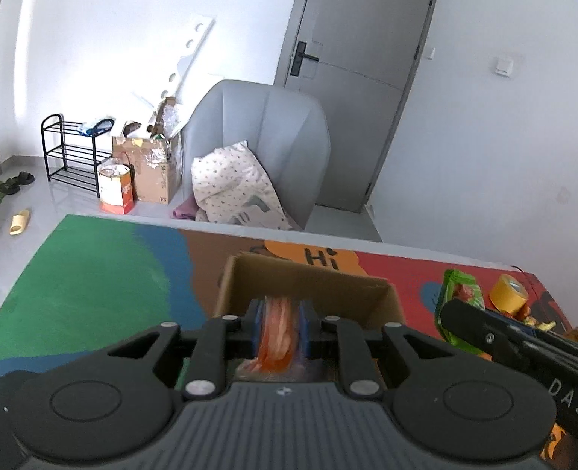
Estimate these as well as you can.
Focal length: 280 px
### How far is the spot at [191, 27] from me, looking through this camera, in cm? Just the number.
126.1

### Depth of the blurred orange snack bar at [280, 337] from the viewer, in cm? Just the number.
12.6

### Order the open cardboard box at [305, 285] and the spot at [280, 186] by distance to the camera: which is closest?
open cardboard box at [305, 285]

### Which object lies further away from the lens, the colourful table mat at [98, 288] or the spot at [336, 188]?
spot at [336, 188]

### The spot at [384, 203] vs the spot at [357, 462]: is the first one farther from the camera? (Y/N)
Y

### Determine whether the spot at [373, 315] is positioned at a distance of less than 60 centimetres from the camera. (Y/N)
Y

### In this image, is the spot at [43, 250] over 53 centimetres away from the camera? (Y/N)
N

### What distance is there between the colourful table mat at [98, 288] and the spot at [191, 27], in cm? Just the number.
167.5

